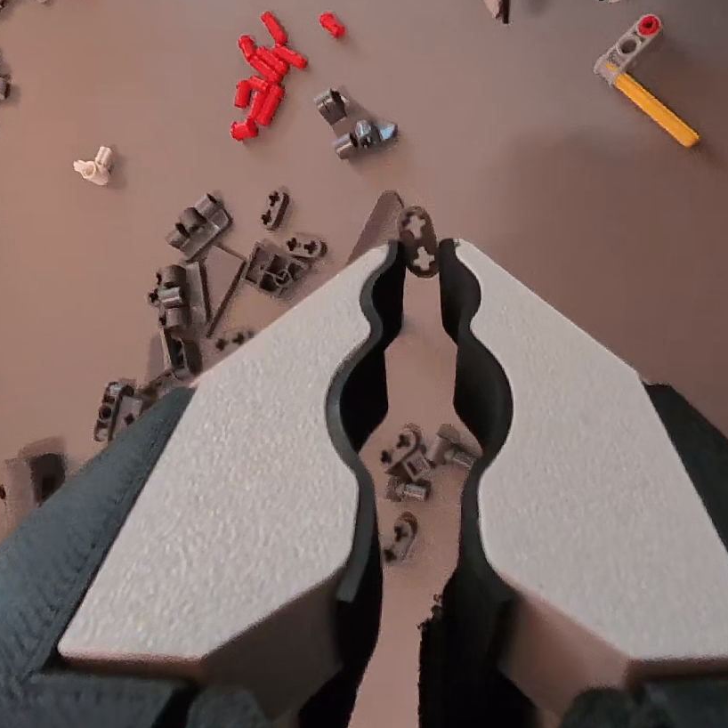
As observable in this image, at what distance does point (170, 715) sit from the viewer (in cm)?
6.3

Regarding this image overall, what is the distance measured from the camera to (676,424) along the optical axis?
0.086m

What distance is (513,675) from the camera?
0.074 meters

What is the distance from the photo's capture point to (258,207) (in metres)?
0.271

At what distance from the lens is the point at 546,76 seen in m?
0.229

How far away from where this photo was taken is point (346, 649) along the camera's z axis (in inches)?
3.15

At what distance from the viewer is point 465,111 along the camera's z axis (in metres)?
0.240

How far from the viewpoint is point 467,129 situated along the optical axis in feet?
0.783

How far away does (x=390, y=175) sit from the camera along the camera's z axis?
0.249 metres
